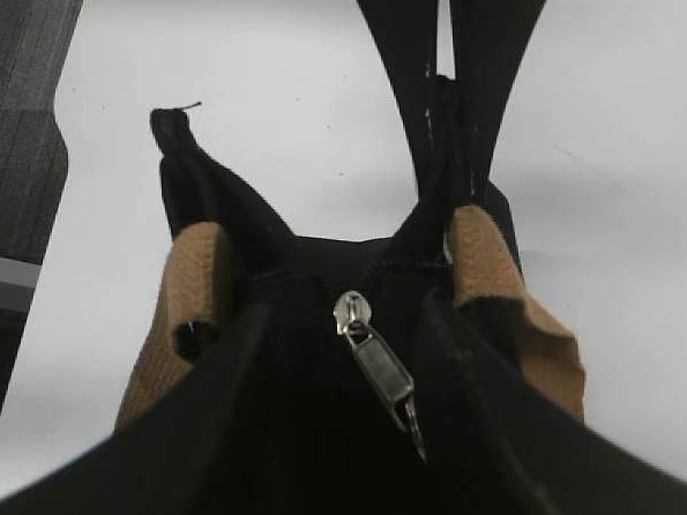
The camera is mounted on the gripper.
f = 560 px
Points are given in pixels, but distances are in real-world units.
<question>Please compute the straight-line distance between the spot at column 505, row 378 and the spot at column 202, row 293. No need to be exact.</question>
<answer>82 millimetres.</answer>
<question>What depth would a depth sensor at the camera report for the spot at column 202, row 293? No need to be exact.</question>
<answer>143 millimetres.</answer>
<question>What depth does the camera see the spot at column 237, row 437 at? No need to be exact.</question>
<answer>83 millimetres.</answer>
